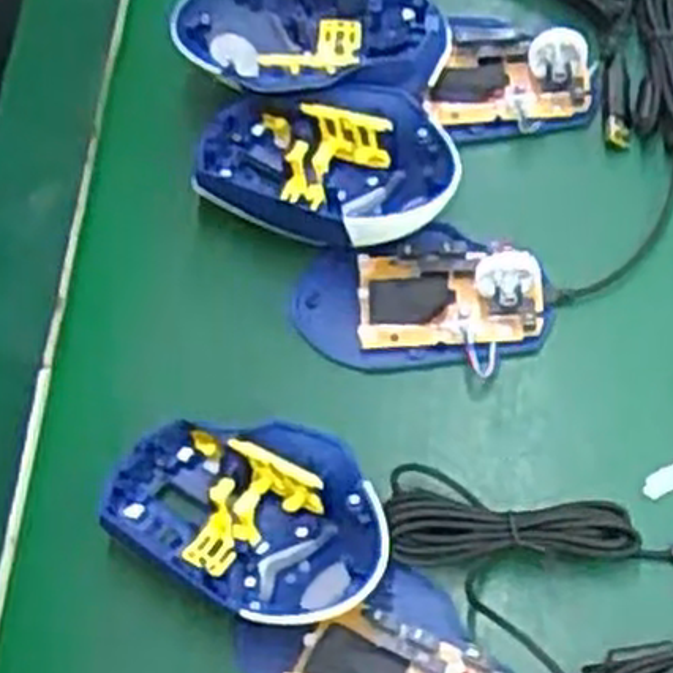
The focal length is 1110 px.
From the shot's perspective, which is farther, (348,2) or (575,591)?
(348,2)

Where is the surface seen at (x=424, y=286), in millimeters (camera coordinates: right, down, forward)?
(39, -21, 489)

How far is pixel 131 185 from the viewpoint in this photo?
55.1 centimetres

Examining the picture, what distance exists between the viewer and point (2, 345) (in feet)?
1.663

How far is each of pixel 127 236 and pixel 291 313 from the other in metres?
0.096

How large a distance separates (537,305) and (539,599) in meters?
0.126

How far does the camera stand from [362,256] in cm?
49.5

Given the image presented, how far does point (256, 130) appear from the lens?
52.3 centimetres

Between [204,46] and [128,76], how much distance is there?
5.3 centimetres

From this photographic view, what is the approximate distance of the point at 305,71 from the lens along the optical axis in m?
0.513

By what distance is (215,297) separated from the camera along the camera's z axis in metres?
0.519

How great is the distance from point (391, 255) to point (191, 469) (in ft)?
0.419

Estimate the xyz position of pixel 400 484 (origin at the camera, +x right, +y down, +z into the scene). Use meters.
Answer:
(0.026, 0.060, 0.447)

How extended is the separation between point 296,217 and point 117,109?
136mm

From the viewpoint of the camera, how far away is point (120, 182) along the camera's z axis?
0.555m

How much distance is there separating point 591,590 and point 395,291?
155 millimetres

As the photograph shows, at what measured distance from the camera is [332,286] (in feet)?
1.626

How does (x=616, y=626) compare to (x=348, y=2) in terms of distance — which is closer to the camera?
(x=616, y=626)

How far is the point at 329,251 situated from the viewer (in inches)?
19.62

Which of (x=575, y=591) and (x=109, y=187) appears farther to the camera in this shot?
(x=109, y=187)

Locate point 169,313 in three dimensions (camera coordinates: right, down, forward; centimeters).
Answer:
(-7.4, -0.9, 52.5)
